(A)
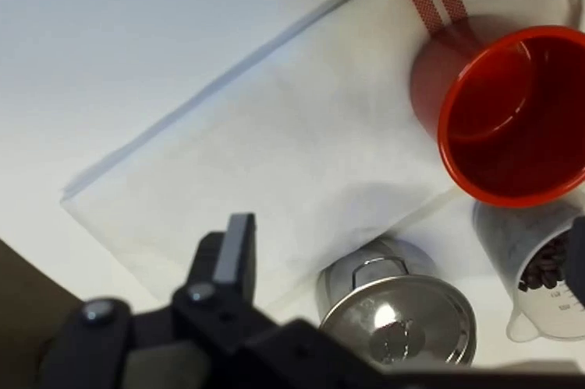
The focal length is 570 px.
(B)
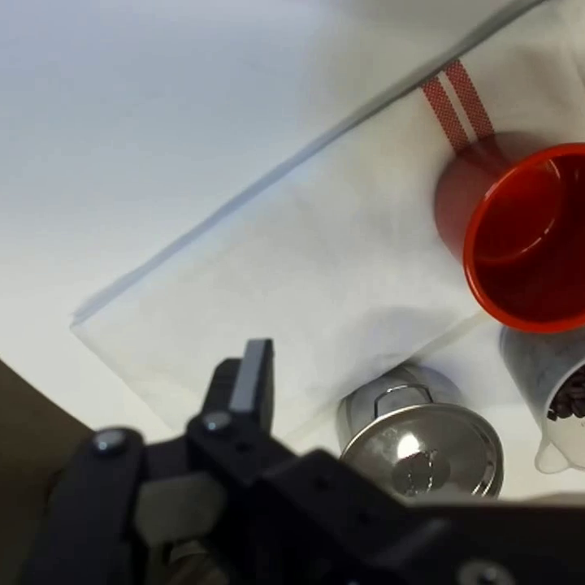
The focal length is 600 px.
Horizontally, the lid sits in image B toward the right.
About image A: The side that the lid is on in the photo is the right.
